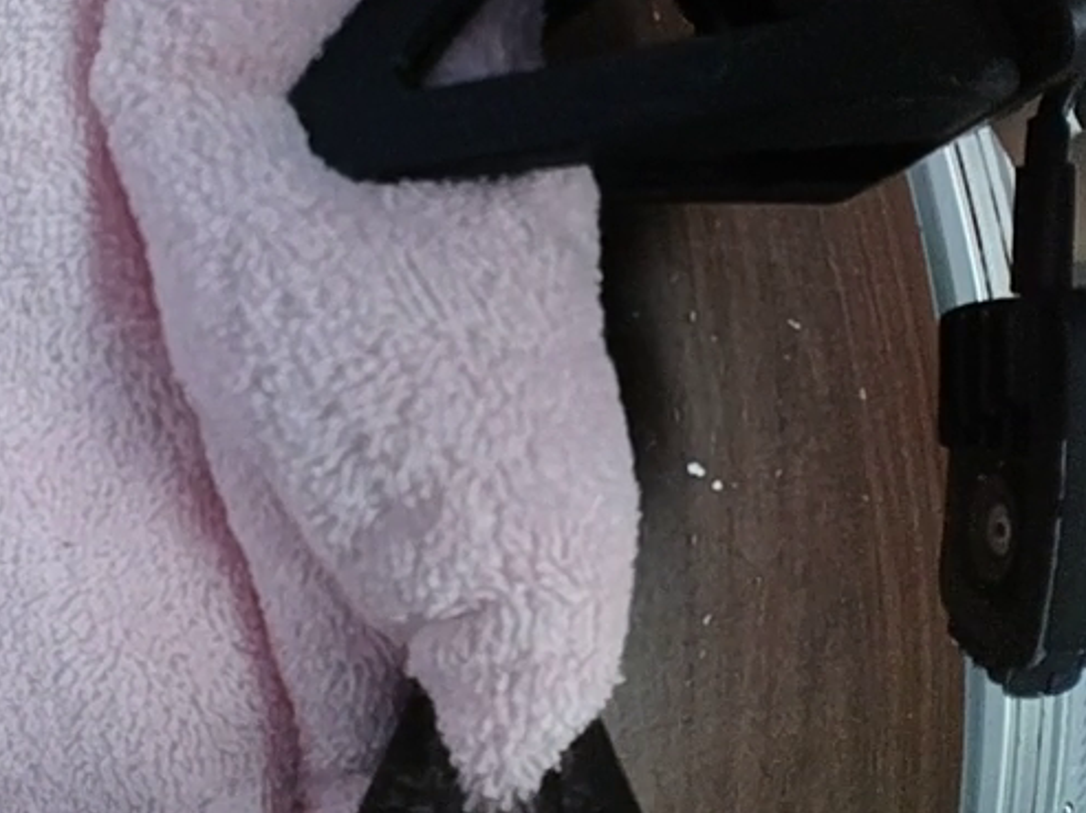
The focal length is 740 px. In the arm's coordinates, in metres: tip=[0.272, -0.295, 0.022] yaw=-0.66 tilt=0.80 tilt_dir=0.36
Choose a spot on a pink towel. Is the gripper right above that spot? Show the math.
Pink towel: pixel (181, 435)
Spot straight below the gripper: (445, 679)
Offset right in the picture ≈ -0.042 m
Offset up in the picture ≈ 0.037 m
Picture right, in the arm's axes = (cos(yaw), sin(yaw)) = (cos(-0.66), sin(-0.66)) = (0.790, -0.613)
Picture up, in the arm's axes = (-sin(yaw), cos(yaw)) = (0.613, 0.790)
Move = offset right · picture right + offset up · picture up = -0.042 · (0.790, -0.613) + 0.037 · (0.613, 0.790) = (-0.010, 0.055) m
Target = tip + move = (0.272, -0.295) + (-0.010, 0.055) = (0.262, -0.240) m
Length of the move = √((-0.010)² + 0.055²) = 0.056 m
Lined up (within 0.02 m)? 0.056 ≥ 0.02, so no
